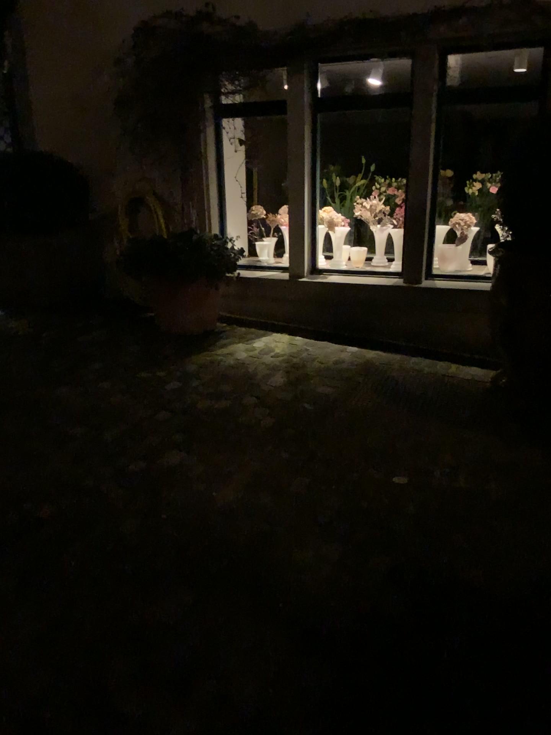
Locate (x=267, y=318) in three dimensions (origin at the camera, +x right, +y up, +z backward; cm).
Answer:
(-5, 30, -443)

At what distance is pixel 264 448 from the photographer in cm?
271

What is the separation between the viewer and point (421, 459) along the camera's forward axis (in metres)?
2.67

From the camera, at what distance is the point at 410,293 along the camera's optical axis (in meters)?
4.05

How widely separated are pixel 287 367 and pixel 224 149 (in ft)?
4.94

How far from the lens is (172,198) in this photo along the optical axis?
4.53 metres

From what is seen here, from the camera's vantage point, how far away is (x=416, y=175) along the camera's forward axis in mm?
3859

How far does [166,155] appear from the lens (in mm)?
4270

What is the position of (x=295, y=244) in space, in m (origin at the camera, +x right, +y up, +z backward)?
(0.15, 0.82, -4.32)

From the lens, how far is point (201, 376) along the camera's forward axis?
3.49 meters

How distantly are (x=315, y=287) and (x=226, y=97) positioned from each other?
1.37m

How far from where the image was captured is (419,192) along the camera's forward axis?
388 centimetres

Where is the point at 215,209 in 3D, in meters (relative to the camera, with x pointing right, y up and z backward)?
(-0.43, 1.10, -4.48)

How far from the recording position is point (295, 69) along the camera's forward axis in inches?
154
